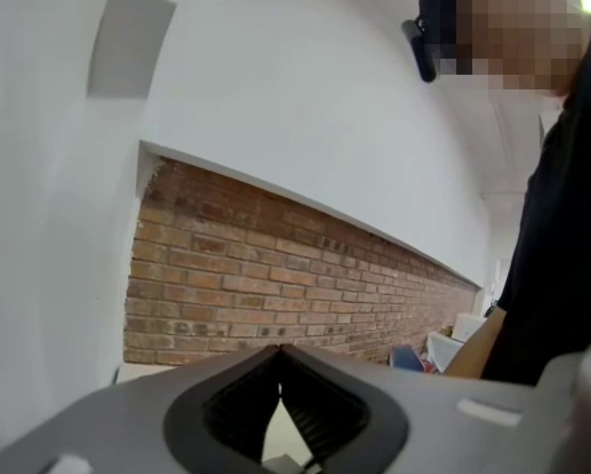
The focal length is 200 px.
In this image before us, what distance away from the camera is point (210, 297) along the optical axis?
61.7 cm

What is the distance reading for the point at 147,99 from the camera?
33.0cm

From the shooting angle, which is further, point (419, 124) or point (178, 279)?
point (419, 124)

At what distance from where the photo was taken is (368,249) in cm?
107.6

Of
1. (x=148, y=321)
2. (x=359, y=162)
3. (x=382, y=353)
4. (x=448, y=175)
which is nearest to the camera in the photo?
(x=148, y=321)

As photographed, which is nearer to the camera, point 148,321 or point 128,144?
point 128,144

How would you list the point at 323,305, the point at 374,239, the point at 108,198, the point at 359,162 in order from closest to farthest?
the point at 108,198
the point at 359,162
the point at 323,305
the point at 374,239

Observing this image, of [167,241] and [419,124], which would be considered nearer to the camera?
[167,241]

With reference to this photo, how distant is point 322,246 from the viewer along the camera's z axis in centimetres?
88.5

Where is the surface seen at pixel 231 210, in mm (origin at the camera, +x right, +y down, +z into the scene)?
(-215, -93, 657)

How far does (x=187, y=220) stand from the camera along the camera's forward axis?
1.891 ft

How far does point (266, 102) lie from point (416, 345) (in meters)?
2.127

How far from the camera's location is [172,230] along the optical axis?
1.810 ft

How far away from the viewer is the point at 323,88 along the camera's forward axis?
680mm

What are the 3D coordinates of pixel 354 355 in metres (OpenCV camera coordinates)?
(0.360, 0.689, 1.062)

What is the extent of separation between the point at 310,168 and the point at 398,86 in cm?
96.8

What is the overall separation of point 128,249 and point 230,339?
46.6cm

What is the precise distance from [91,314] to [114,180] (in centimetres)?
27.9

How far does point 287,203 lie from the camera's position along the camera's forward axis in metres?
0.781

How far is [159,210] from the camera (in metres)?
0.528

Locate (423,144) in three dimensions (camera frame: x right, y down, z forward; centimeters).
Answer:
(83.8, -60.1, 117.5)

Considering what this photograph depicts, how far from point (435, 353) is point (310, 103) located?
2.264m

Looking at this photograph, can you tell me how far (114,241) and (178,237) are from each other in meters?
0.207
